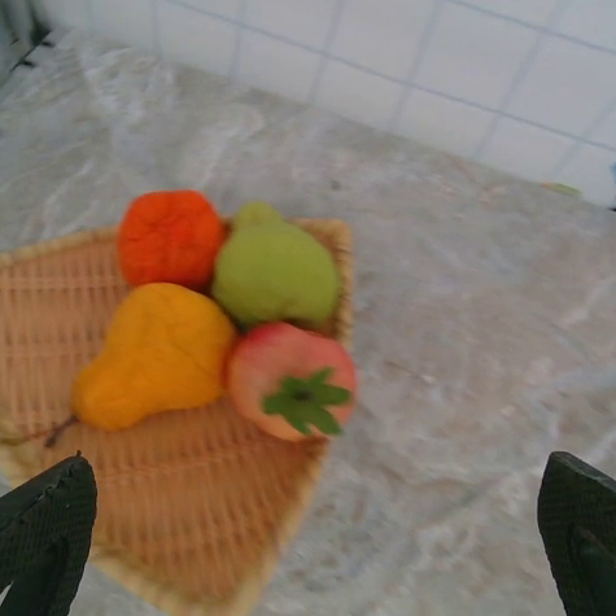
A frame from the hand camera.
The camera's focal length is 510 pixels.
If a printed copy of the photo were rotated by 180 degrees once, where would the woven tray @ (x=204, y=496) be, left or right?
right
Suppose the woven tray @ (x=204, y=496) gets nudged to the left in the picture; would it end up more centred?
no
